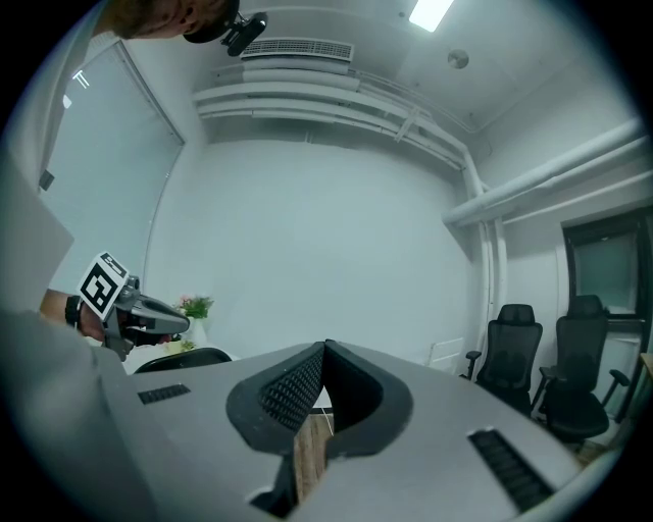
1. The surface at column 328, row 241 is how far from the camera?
About 129.4cm
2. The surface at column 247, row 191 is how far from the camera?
About 121.6cm
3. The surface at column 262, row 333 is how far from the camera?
About 113.9cm
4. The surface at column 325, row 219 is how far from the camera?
About 130.9cm
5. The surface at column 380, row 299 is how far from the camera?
About 132.3cm
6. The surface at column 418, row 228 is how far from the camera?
About 147.9cm
